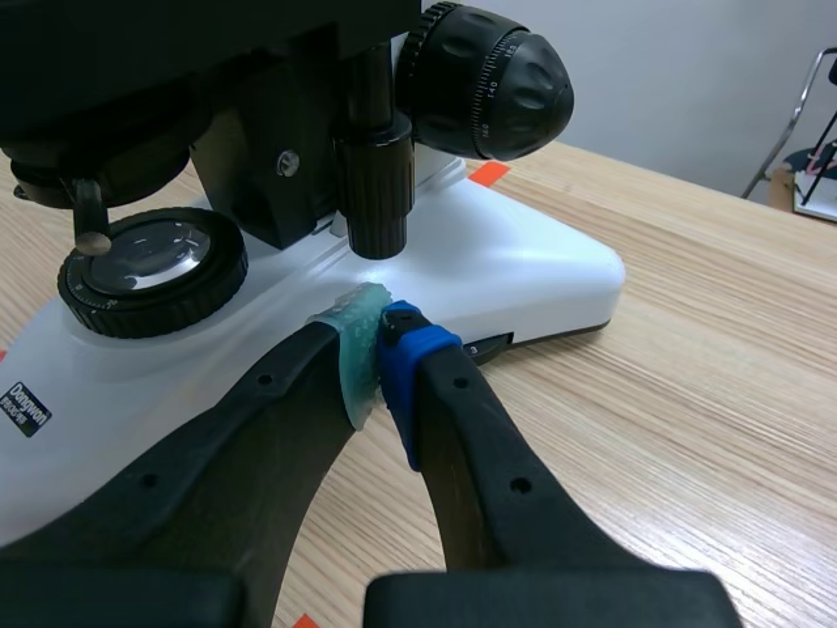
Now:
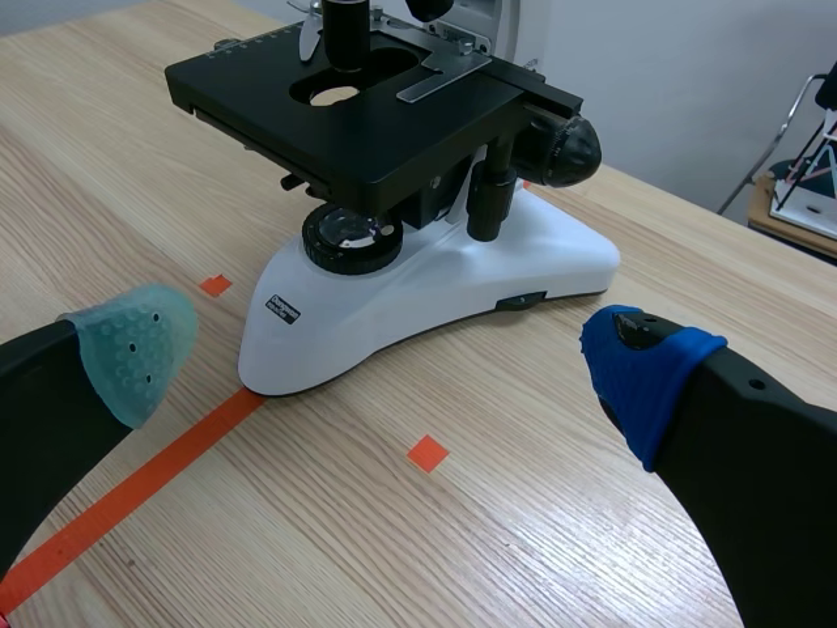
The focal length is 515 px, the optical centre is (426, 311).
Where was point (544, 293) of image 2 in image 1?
[510, 336]
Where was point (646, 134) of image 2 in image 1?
[640, 137]
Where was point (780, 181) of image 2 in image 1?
[799, 172]
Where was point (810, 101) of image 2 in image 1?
[823, 80]
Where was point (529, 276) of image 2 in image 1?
[481, 311]
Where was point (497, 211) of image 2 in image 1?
[390, 199]
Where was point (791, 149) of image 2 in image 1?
[809, 136]
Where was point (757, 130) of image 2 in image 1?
[765, 120]
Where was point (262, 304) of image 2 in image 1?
out of view
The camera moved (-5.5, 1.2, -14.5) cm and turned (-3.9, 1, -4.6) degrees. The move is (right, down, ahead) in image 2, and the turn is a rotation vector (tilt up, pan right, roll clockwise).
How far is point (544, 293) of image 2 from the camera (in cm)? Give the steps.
In image 1: (510, 336)
Lens distortion: small
With the camera's turn undone = (510, 336) rotated by (3.9, -1, 4.6) degrees = (500, 307)
Shift in x = 500 - 544 = -44 px
Pixels from centre = 500 - 426 = 74 px
Depth = (focal length × move right - pixels from centre × move ahead) / shift = (515 × (-5.5) - 74 × (-14.5)) / (-44) = (-2832.5 - (-1073)) / (-44) = -1759.5 / (-44) = 40.0 cm
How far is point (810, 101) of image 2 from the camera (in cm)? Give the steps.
In image 1: (823, 80)
Lens distortion: small
With the camera's turn undone = (823, 80) rotated by (3.9, -1, 4.6) degrees = (840, 73)
Shift in x = 840 - 810 = 30 px
Pixels from centre = 840 - 426 = 414 px
Depth = (focal length × move right - pixels from centre × move ahead) / shift = (515 × (-5.5) - 414 × (-14.5)) / 30 = (-2832.5 - (-6003)) / 30 = 3170.5 / 30 = 105.7 cm
